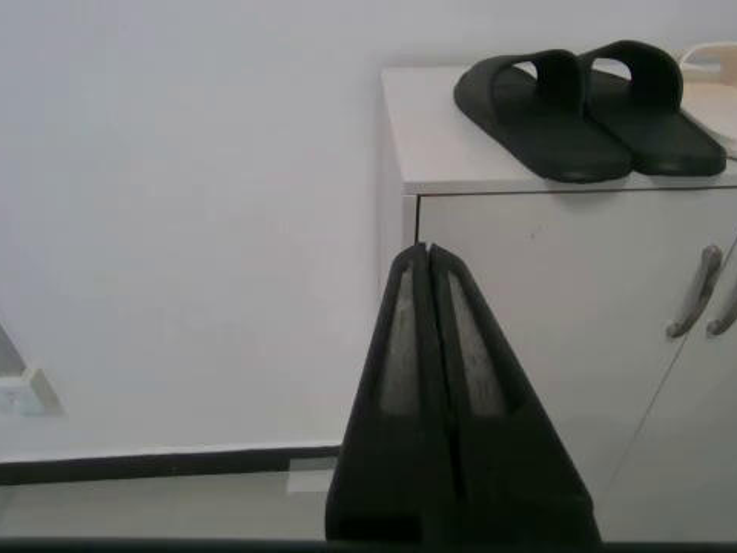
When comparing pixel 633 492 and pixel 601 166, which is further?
pixel 633 492

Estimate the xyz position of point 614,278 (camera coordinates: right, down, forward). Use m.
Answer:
(0.172, 0.002, 0.341)

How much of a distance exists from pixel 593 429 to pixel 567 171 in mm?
290

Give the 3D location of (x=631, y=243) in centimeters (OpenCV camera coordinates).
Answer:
(17.4, -2.2, 32.3)

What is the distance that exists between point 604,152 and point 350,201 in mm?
328

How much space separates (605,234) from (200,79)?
403 mm

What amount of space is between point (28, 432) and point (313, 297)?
1.714ft

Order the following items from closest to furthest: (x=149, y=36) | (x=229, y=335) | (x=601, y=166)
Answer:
(x=601, y=166)
(x=149, y=36)
(x=229, y=335)

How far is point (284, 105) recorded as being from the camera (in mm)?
514

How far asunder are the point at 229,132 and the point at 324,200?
0.405ft

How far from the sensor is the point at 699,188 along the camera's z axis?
0.301 m

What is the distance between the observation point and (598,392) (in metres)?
0.421

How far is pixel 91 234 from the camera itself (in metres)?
0.584

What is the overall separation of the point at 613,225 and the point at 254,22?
370 millimetres

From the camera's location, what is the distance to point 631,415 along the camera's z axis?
44.7 cm

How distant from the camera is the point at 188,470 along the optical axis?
838mm

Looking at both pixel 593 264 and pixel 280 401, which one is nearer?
pixel 593 264

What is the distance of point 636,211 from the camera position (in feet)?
1.009

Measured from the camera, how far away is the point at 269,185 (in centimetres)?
56.0

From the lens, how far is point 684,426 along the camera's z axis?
464 millimetres

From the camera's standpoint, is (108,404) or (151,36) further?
(108,404)

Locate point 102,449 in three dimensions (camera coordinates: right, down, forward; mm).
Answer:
(-432, 280, 811)

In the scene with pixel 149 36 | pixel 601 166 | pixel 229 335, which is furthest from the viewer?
pixel 229 335
